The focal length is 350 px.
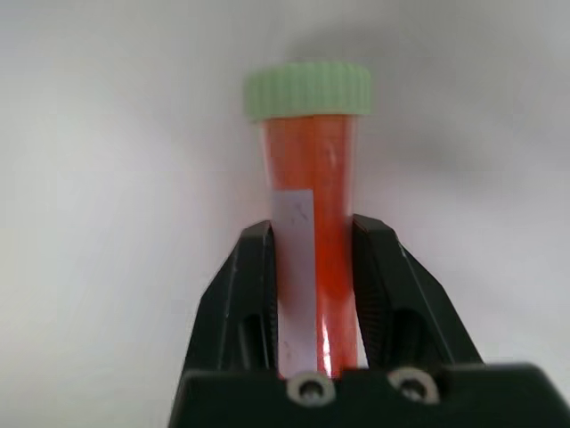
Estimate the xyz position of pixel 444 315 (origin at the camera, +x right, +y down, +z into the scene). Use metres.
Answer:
(0.030, 0.018, 0.063)

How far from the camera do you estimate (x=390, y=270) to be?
0.07 m

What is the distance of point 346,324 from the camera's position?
9.4 centimetres

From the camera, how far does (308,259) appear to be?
87mm

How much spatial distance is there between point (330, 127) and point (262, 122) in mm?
17

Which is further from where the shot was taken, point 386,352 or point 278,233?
point 278,233

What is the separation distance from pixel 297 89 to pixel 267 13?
0.06 metres

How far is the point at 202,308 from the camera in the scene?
6.6 cm

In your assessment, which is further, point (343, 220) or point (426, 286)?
point (343, 220)

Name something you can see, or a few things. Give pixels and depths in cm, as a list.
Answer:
- red tube [311,223]: 8.5 cm

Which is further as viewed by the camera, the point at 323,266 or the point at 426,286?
the point at 323,266

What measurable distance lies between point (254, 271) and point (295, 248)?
0.062 feet

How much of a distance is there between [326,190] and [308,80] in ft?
0.08

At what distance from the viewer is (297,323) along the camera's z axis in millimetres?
91

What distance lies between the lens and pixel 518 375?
1.88 inches

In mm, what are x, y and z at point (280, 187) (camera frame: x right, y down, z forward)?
(0, -6, 85)

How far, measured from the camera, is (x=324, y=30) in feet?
0.37

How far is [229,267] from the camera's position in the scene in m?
0.07
